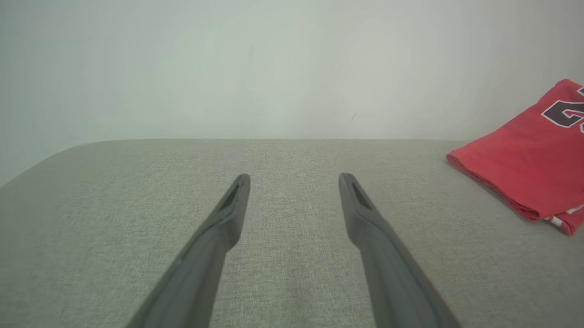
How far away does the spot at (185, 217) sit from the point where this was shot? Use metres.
I'd say 0.228 metres.
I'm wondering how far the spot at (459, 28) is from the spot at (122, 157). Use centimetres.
Somewhere around 77.4 centimetres.
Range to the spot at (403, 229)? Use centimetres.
It's about 23.1 centimetres away.
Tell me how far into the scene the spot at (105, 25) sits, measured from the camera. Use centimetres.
I'd estimate 43.0 centimetres.
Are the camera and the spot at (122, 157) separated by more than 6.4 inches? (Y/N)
Y
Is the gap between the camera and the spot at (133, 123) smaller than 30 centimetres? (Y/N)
N
